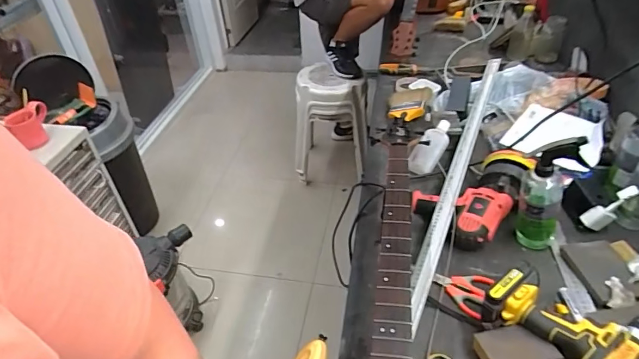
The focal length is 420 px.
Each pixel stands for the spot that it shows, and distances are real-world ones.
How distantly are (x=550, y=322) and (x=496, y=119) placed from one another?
596 mm

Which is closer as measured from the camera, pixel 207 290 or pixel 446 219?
pixel 446 219

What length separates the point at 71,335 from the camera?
233mm

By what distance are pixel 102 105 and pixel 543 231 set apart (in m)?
1.563

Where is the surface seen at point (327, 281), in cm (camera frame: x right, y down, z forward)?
(3.4, 40.8, 166.8)

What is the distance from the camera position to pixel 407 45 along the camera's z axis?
1.411 meters

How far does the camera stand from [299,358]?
59.0 centimetres

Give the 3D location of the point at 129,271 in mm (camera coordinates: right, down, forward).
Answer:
(-138, 67, 304)

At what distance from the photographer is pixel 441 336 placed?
67.7 centimetres

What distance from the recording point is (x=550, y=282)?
73.3cm

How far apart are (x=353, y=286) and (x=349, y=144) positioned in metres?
1.644

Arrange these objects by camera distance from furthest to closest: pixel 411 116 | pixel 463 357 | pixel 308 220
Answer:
1. pixel 308 220
2. pixel 411 116
3. pixel 463 357

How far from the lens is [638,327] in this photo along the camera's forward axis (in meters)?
0.588

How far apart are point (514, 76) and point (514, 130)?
252mm

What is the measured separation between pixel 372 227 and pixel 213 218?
1217 millimetres

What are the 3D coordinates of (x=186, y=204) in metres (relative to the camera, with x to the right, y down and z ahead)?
(-0.622, 0.119, 1.958)

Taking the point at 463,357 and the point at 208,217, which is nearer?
the point at 463,357

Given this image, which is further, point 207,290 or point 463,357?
point 207,290

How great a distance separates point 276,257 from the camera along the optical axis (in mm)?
1807

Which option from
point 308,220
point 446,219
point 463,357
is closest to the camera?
point 463,357

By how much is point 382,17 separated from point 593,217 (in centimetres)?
119.4

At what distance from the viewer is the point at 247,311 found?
5.361 ft

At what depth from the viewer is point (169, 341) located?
1.067ft
